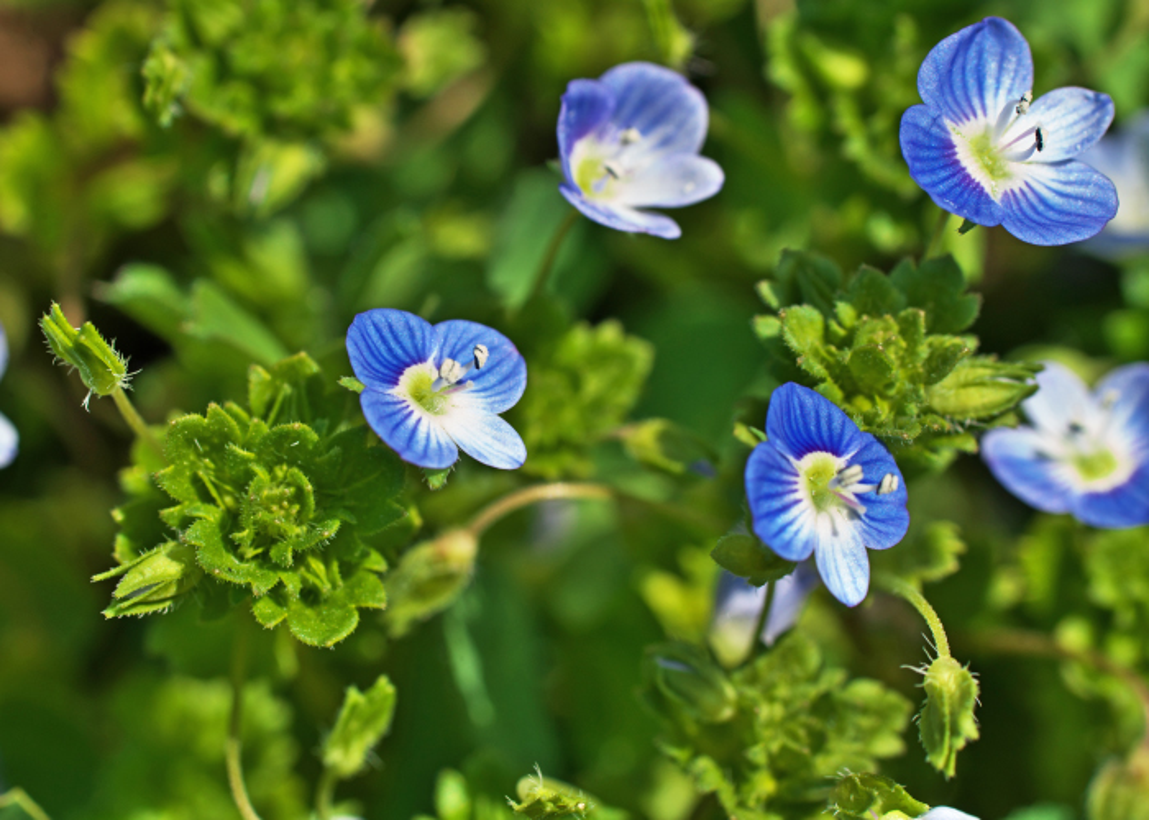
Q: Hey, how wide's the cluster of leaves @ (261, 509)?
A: In reality, the cluster of leaves @ (261, 509) is 15 millimeters wide.
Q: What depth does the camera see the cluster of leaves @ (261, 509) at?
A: Measured from the camera, the cluster of leaves @ (261, 509) is 76 millimeters away.
